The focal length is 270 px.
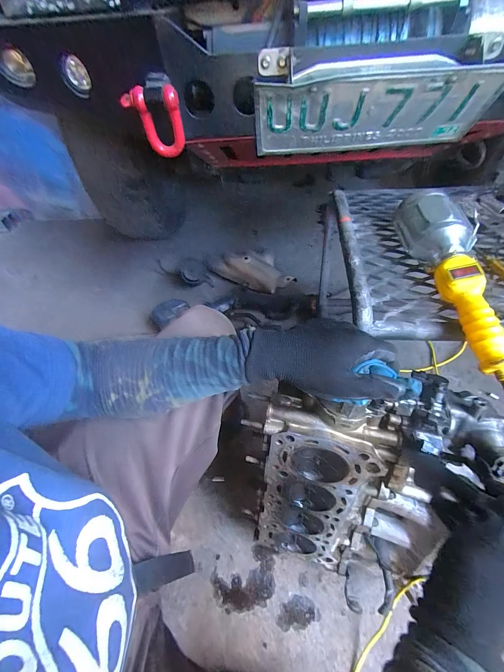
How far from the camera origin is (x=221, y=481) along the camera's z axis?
709 mm

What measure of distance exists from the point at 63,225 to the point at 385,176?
67.65 inches

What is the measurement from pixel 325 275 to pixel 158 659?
82.4 centimetres

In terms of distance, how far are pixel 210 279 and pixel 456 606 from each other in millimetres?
1162

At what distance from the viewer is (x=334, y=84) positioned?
1.414 feet

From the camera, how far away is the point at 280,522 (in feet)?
1.62

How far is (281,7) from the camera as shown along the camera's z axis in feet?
1.53

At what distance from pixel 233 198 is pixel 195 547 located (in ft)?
4.91

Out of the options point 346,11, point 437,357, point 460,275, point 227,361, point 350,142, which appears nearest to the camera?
point 227,361

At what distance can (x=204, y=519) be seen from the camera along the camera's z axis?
66.1 cm

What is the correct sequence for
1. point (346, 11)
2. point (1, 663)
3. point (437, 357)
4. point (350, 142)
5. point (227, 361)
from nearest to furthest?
point (1, 663), point (227, 361), point (346, 11), point (350, 142), point (437, 357)

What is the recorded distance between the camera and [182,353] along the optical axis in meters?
0.31

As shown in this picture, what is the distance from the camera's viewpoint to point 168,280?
53.00 inches

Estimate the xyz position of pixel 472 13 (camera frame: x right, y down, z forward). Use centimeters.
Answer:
(33.3, -48.7, 41.4)

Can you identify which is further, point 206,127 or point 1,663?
point 206,127

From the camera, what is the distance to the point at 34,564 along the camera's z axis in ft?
0.67

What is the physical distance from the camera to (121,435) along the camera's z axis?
0.36 metres

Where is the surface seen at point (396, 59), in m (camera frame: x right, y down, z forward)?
(0.217, -0.414, 0.410)

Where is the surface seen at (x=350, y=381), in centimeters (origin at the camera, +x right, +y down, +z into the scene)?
(9.9, 4.5, 27.6)

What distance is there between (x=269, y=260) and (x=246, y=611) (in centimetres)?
106.5

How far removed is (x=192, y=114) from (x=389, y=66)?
0.37 metres

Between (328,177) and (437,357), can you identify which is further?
(328,177)

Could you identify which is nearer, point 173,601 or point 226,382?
point 226,382
